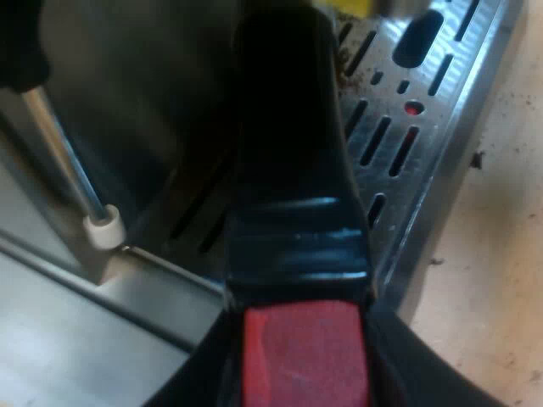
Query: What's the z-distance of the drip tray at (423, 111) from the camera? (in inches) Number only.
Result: 11.1
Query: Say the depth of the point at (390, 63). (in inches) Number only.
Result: 11.8
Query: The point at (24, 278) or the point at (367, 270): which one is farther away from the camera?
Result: point at (24, 278)
